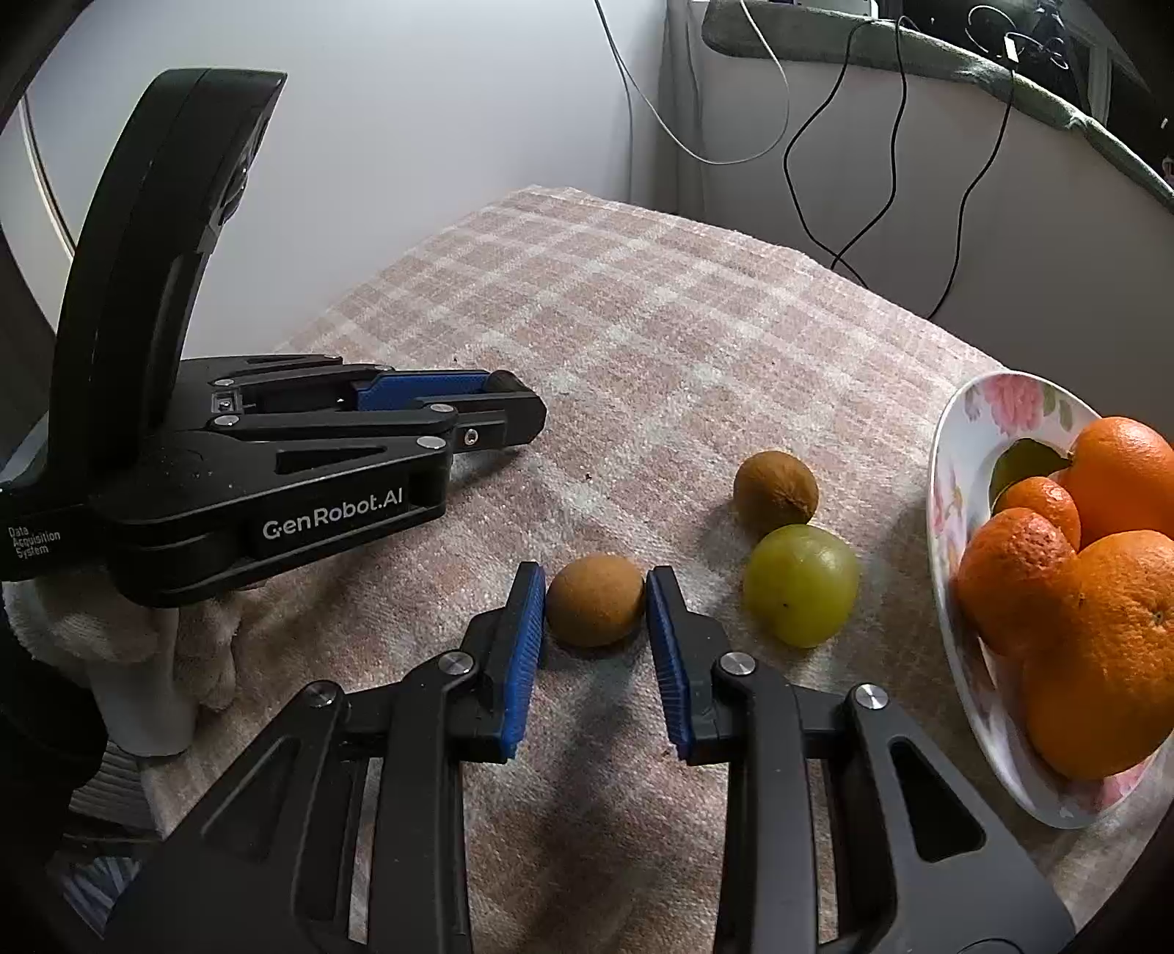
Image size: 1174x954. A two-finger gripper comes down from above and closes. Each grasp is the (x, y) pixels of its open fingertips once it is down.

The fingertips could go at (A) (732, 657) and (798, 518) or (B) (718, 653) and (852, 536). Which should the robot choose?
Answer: B

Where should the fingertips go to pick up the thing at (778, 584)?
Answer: [[725, 534], [860, 655]]

